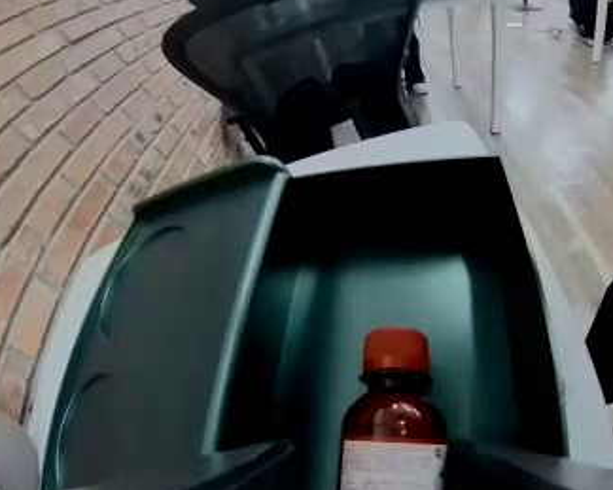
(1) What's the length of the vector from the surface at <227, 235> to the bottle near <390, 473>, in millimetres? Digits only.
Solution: 134
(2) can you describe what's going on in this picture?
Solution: a gripper is reaching toward a small brown bottle with a red-orange cap, over a dark green container on a white surface. a black mesh office chair sits behind it, with a brick wall on the left and a pale floor on the right.
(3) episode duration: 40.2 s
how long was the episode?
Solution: 40.2 s
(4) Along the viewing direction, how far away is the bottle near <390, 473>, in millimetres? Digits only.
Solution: 63
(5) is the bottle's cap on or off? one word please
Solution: on
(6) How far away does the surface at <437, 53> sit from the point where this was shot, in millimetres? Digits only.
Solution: 2135
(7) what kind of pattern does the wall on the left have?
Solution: rows of bricks
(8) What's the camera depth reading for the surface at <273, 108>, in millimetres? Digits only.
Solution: 691
